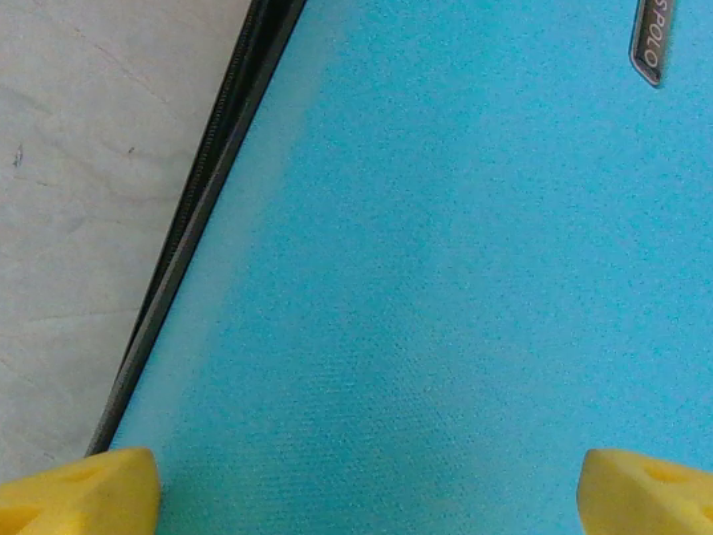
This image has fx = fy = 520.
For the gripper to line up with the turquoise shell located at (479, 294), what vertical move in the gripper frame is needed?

16 mm up relative to the gripper axis.

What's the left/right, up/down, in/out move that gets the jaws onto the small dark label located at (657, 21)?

Should be 92 mm right, 74 mm up and 114 mm forward.

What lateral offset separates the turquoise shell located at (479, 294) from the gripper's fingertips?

Best guess: 26 mm right.

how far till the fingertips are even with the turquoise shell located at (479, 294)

That'd be 39 mm.

